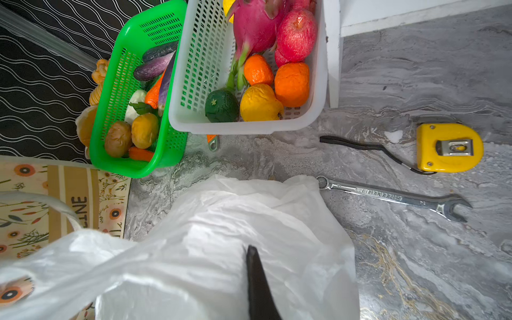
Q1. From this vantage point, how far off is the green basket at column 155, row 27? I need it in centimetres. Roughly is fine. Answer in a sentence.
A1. Looking through the camera, the green basket at column 155, row 27 is about 46 centimetres away.

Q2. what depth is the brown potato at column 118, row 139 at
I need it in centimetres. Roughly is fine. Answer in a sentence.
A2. The brown potato at column 118, row 139 has a depth from the camera of 44 centimetres.

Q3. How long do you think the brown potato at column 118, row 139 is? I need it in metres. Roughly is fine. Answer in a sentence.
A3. The object referred to as the brown potato at column 118, row 139 is roughly 0.09 metres long.

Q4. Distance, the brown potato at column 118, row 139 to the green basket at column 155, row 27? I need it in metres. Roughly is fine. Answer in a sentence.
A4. The real-world distance between the brown potato at column 118, row 139 and the green basket at column 155, row 27 is approximately 0.29 metres.

